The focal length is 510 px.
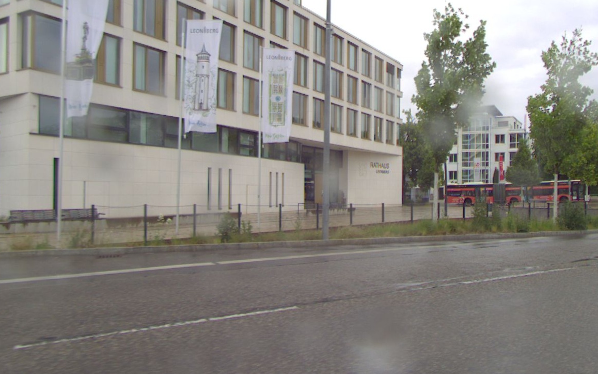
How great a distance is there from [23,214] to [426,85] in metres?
16.4

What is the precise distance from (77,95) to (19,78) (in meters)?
11.5

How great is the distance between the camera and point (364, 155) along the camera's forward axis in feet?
192

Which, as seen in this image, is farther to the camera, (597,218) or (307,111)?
(307,111)

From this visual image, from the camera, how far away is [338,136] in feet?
164

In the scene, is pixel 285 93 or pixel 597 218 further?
pixel 285 93

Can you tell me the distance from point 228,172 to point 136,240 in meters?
25.7

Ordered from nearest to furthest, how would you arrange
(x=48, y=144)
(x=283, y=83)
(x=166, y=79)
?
(x=283, y=83) < (x=48, y=144) < (x=166, y=79)

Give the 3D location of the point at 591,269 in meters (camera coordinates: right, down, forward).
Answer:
(4.81, 1.31, 8.22)

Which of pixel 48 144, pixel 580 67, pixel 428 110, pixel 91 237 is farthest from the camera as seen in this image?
pixel 48 144

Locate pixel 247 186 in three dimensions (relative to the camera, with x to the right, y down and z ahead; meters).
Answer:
(-3.91, -0.04, 39.05)

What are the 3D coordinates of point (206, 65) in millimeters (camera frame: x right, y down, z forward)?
(-3425, -4309, 18992)

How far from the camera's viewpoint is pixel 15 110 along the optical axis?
82.8ft

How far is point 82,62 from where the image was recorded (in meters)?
15.4

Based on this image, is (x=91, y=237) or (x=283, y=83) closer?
(x=91, y=237)

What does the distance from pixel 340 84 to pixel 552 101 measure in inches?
1356

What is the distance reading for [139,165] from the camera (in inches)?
1177

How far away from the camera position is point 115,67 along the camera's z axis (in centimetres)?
2872

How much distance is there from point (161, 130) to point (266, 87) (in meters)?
11.3

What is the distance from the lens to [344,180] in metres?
56.3

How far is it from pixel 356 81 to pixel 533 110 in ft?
120

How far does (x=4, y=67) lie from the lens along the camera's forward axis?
25.2 metres

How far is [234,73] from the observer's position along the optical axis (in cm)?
3685
